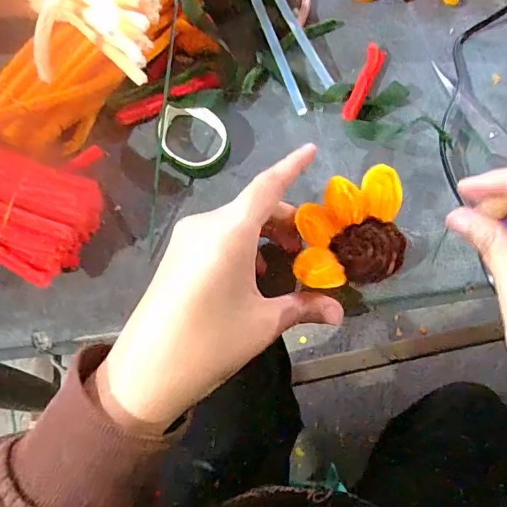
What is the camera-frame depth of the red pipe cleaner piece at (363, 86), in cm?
32.9
